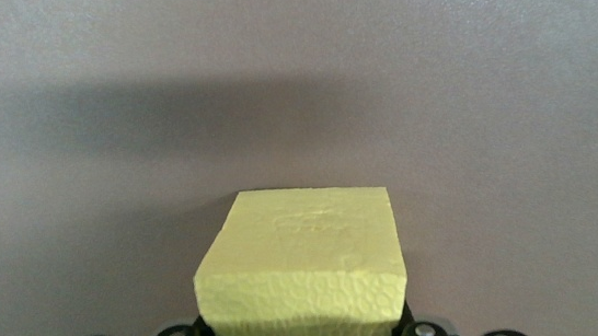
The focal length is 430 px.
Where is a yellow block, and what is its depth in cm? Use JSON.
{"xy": [299, 281], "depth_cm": 10.8}
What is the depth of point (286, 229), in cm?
13.1
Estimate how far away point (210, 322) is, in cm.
12.0
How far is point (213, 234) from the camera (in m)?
0.180
